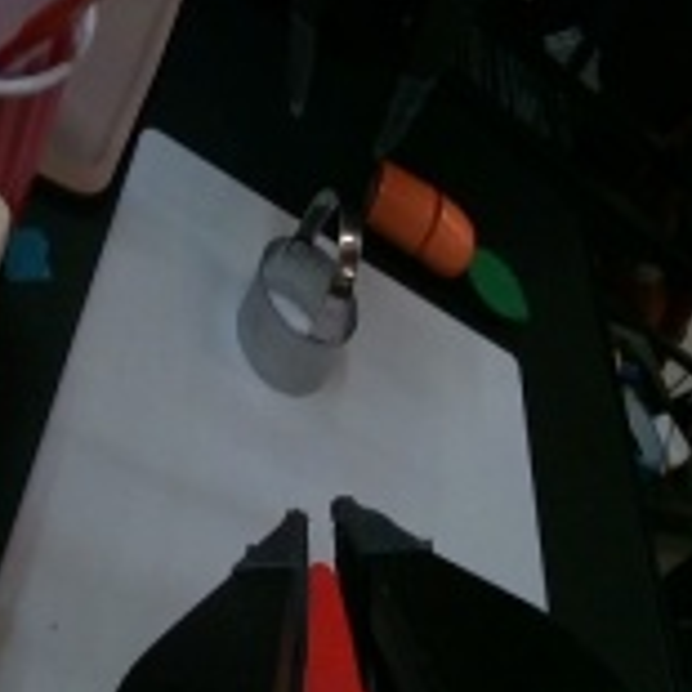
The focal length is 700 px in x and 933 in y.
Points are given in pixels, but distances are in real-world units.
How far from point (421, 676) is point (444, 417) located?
1.097 feet

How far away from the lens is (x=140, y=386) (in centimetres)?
31.6

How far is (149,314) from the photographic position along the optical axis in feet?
1.115

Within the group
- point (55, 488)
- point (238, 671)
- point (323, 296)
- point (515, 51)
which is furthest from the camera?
point (515, 51)

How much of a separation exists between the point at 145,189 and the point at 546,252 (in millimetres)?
342

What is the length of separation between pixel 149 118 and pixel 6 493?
0.207 meters

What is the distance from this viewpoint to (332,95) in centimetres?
52.7

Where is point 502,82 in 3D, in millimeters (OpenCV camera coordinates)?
(149, -188, 694)

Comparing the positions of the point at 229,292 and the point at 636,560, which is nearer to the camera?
the point at 229,292

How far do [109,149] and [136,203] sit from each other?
1.00 inches

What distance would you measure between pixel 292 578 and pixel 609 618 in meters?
0.354

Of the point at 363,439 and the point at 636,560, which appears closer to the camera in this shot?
the point at 363,439

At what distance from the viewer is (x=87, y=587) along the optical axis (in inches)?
10.16

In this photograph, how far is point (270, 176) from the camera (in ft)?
1.453

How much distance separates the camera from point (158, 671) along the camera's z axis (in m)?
0.082

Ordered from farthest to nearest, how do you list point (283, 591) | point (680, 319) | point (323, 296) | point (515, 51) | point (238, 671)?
point (680, 319) → point (515, 51) → point (323, 296) → point (283, 591) → point (238, 671)

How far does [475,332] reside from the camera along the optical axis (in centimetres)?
47.6

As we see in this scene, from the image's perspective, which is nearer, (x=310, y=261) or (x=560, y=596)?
(x=310, y=261)

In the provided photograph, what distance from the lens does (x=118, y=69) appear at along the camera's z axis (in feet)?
1.367

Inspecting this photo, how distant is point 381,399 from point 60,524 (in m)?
0.188

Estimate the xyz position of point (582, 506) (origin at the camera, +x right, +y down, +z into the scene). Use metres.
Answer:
(0.150, 0.077, 0.446)

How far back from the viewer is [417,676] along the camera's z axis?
0.286 feet

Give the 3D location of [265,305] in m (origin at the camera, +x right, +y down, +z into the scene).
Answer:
(-0.039, -0.014, 0.335)
